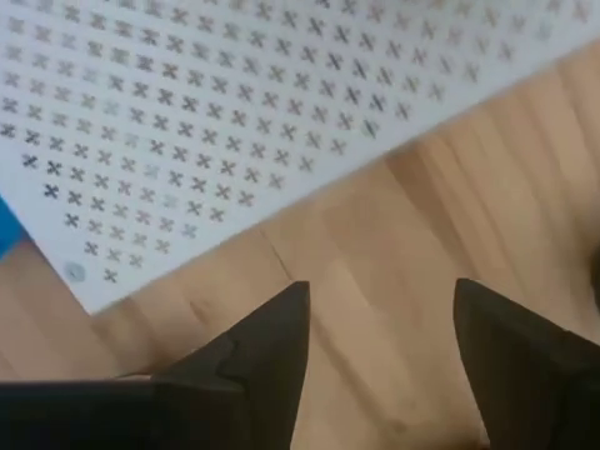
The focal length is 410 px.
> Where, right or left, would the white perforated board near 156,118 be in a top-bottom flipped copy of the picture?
left
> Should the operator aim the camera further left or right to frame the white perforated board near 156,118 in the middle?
left
